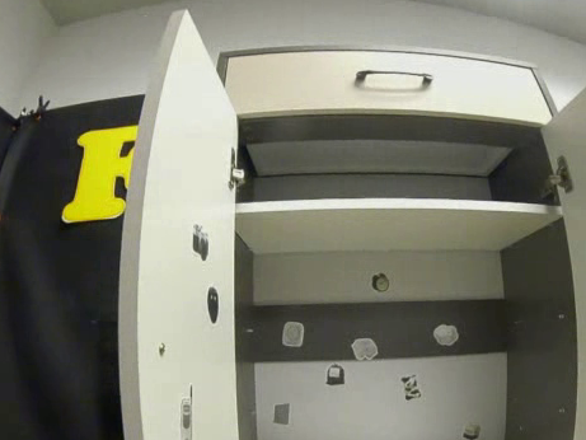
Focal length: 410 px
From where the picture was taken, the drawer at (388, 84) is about 57.6 cm away.
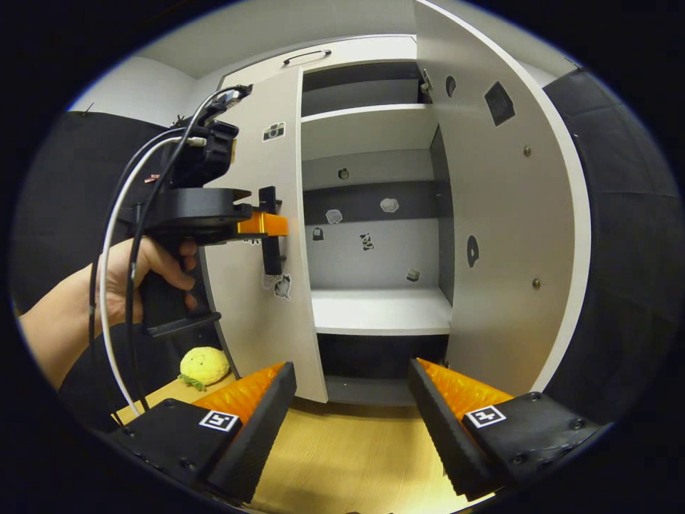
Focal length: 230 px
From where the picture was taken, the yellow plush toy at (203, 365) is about 47.5 cm away.
